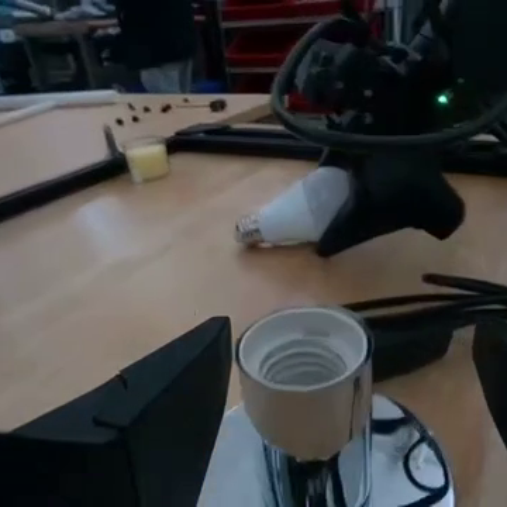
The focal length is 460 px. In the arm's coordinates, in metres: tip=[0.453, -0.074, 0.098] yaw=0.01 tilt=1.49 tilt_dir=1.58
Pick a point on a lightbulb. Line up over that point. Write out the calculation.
Lightbulb: at (295, 218)
Where the gripper would land: below the picture
Gap right in the picture ~ -0.023 m
Gap up in the picture ~ 0.224 m
Picture right, in the arm's axes = (cos(yaw), sin(yaw)) = (cos(0.01), sin(0.01)) = (1.000, 0.010)
Picture up, in the arm's axes = (-sin(yaw), cos(yaw)) = (-0.010, 1.000)
Move = gap right * picture right + gap up * picture up = -0.023 * (1.000, 0.010) + 0.224 * (-0.010, 1.000) = (-0.025, 0.224) m
New position = tip + move = (0.453, -0.074) + (-0.025, 0.224) = (0.428, 0.150) m
Length of the move = sqrt((-0.025)**2 + 0.224**2) = 0.225 m
Lined up already (within 0.02 m)? 0.225 >= 0.02, so no
